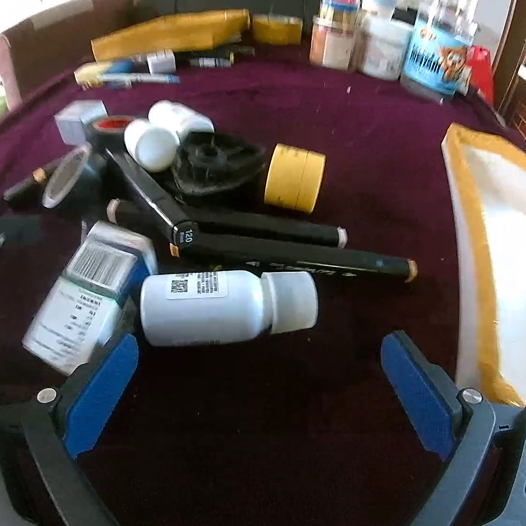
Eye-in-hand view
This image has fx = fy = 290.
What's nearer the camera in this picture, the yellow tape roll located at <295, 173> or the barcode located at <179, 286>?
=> barcode
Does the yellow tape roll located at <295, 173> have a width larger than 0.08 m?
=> no
